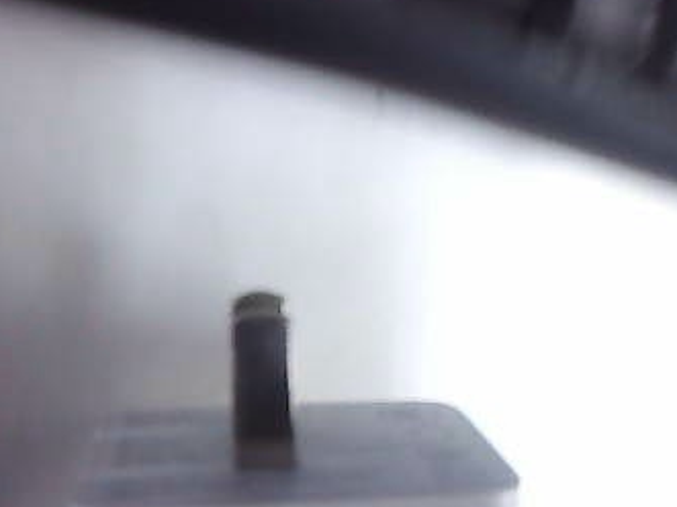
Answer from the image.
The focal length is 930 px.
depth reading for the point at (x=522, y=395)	0.156 meters
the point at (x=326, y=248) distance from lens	0.130 meters
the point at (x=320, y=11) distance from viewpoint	0.099 meters
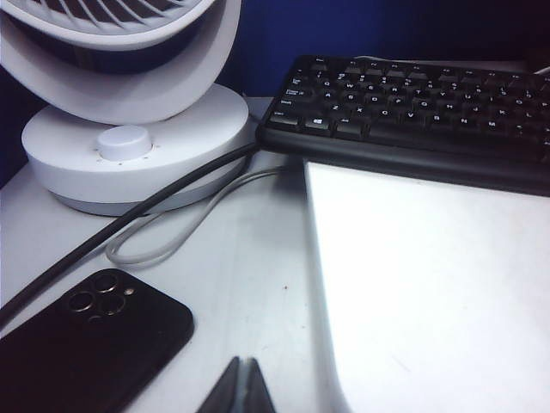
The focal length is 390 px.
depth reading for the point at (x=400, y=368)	0.163 meters
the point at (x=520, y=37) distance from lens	0.483 meters
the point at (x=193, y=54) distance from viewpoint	0.345 meters
